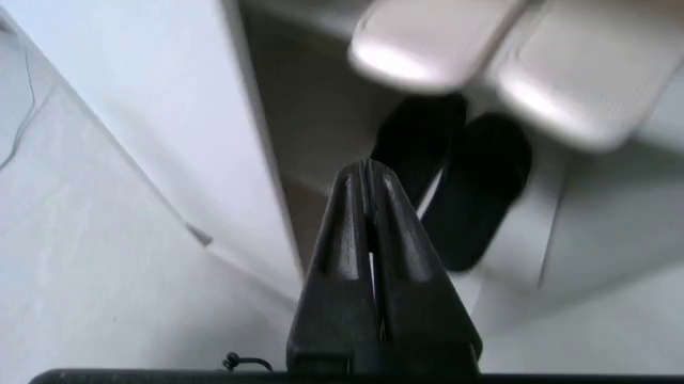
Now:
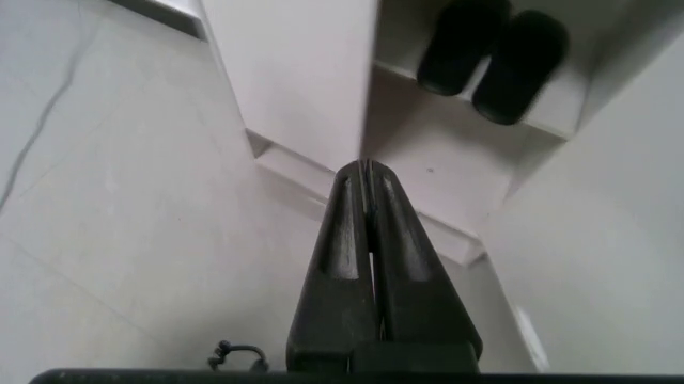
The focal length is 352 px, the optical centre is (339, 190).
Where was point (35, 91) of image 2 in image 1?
out of view
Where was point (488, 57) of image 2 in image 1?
[442, 167]
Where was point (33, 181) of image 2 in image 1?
out of view
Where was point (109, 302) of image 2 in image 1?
out of view
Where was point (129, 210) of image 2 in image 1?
[63, 301]
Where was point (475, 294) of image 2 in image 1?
out of view
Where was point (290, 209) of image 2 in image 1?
[240, 302]
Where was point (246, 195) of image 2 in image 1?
[192, 284]
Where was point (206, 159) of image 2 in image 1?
[153, 238]
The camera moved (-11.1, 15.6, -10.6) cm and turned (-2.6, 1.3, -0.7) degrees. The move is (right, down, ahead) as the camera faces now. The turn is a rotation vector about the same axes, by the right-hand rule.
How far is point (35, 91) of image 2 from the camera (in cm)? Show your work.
Match in image 1: out of view, so can't triangulate
Depth ≈ 110.2 cm
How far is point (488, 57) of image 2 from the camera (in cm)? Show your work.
Match in image 1: (442, 167)
Lens distortion: small
Corrected for the turn = (442, 167) rotated by (2.6, -1.3, 0.7) degrees = (434, 152)
Shift in y = 152 − 57 = 95 px
Pixels from centre = 152 − 190 = -38 px
Depth = (focal length × move down − pixels from centre × move ahead) / shift = (352 × 15.6 − (-38) × (-10.6)) / 95 = (5491.2 − 402.8) / 95 = 5088.4 / 95 = 53.6 cm
